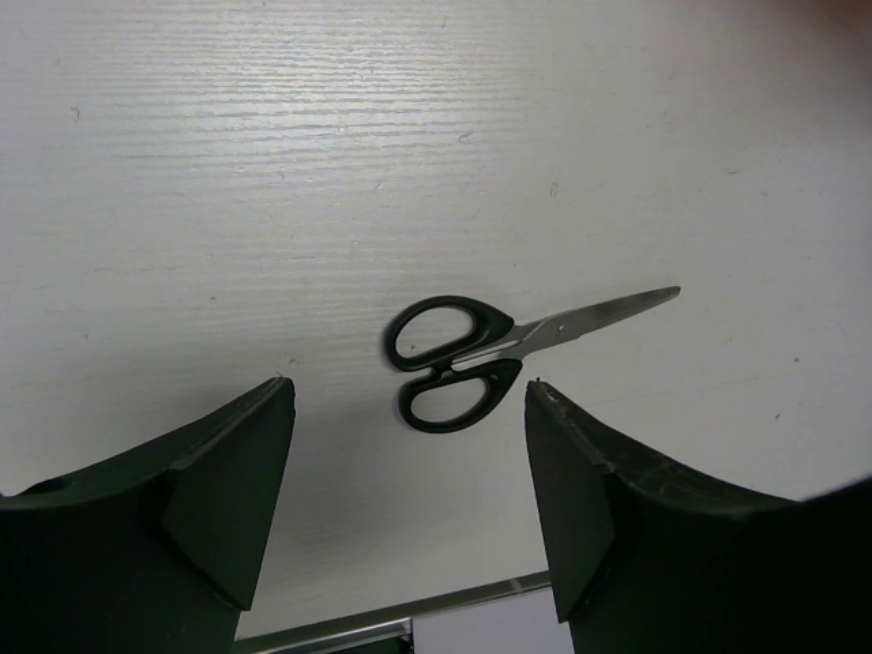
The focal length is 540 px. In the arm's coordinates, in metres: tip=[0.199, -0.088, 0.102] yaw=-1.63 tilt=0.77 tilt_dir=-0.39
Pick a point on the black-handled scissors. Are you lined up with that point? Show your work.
Black-handled scissors: pixel (495, 337)
Spot straight below the gripper: (352, 336)
Offset right in the image ≈ 0.066 m
Offset up in the image ≈ -0.003 m
Image right, in the arm's axes = (cos(yaw), sin(yaw)) = (cos(-1.63), sin(-1.63)) = (-0.059, -0.998)
Image up, in the arm's axes = (-sin(yaw), cos(yaw)) = (0.998, -0.059)
Move = offset right × image right + offset up × image up = 0.066 × (-0.059, -0.998) + (-0.003) × (0.998, -0.059) = (-0.007, -0.066) m
New position = tip + move = (0.199, -0.088) + (-0.007, -0.066) = (0.192, -0.154) m
Length of the move = √((-0.007)² + (-0.066)²) = 0.066 m
Lined up (within 0.02 m)? 0.066 ≥ 0.02, so no
